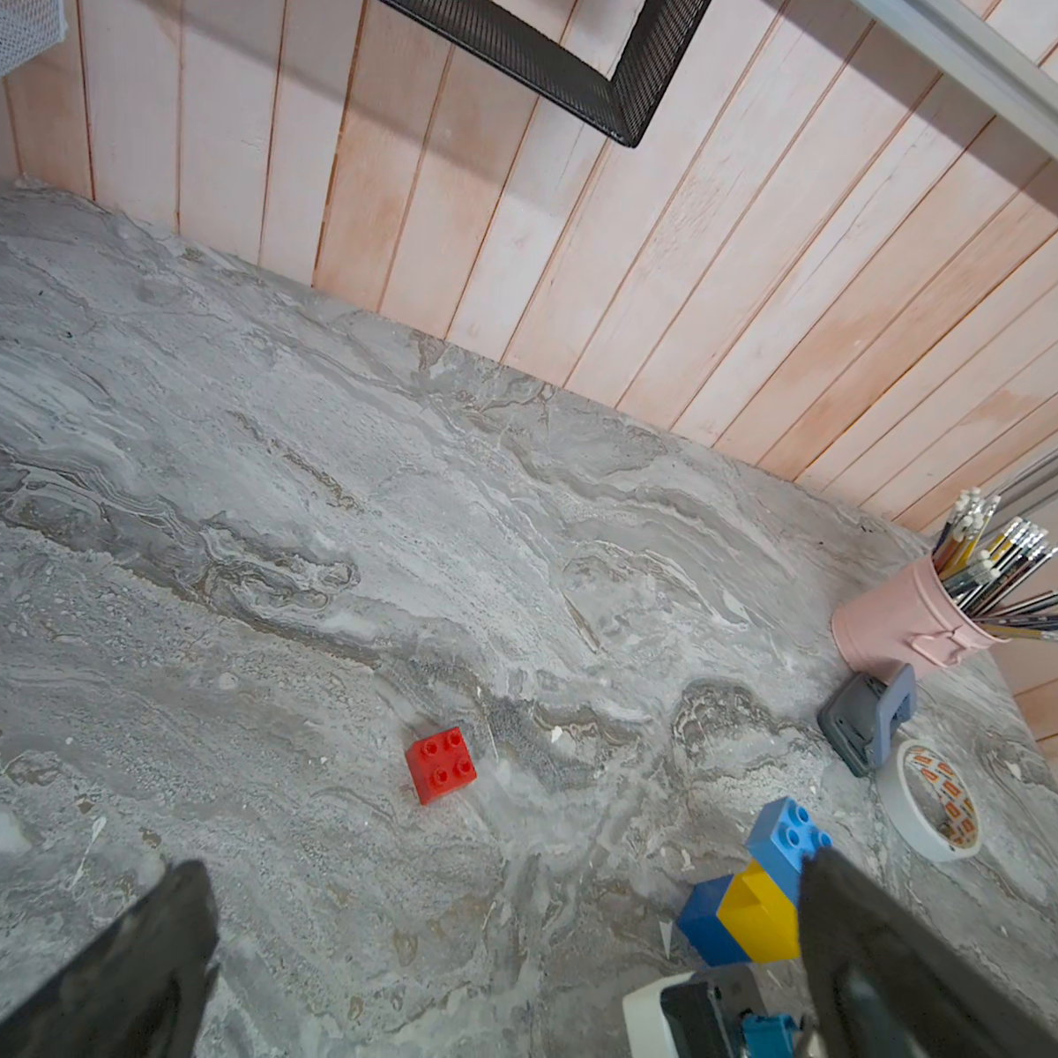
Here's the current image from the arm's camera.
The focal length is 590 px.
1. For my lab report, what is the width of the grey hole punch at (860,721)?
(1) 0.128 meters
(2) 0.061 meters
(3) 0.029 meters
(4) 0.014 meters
2
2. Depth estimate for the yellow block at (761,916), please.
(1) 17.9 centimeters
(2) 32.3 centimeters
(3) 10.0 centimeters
2
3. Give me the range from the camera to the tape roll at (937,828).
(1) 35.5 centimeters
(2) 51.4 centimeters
2
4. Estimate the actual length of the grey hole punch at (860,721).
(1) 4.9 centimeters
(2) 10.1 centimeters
2
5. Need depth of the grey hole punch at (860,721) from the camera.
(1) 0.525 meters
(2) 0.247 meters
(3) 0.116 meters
1
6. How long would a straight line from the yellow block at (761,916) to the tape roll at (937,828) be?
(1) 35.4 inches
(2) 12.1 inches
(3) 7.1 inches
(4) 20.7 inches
2
